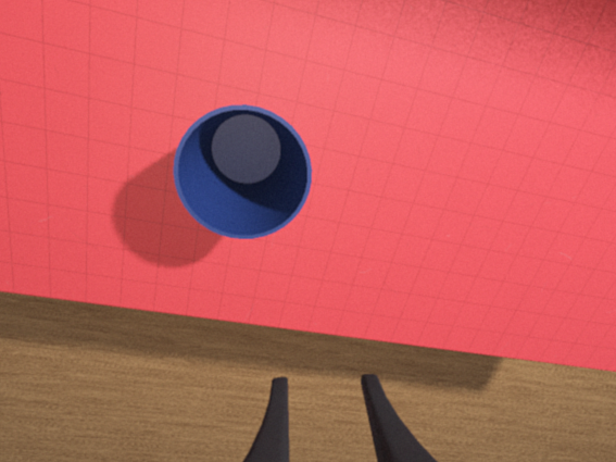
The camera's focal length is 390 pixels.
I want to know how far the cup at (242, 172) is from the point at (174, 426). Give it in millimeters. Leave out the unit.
1300

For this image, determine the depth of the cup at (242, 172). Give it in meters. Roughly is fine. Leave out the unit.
0.35

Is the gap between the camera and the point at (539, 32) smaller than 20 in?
yes

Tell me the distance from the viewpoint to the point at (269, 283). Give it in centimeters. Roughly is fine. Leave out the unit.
40

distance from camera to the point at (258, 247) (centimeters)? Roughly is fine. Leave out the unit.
38

